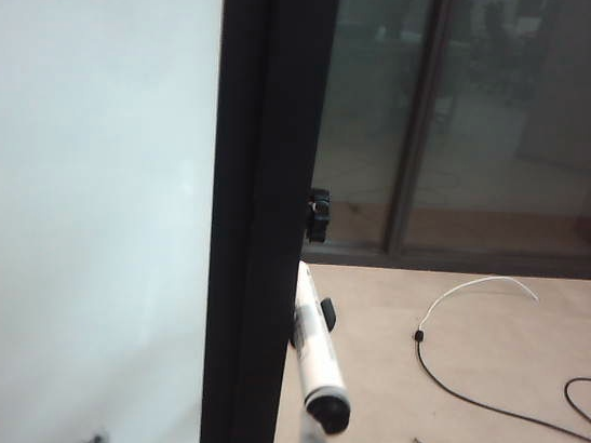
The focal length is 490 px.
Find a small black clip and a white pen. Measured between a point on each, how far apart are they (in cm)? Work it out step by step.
Small black clip: at (319, 215), depth ≈ 19.1 cm
White pen: at (314, 347), depth ≈ 18.9 cm
Offset across the image ≈ 5.1 cm
Depth offset = 19.1 - 18.9 = 0.2 cm
Total distance = √(offset across the image² + depth offset²) = √(5.1² + 0.2²) = 5.1 cm
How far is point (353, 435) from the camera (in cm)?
122.4
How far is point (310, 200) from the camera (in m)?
0.193
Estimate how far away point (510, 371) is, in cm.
151.0
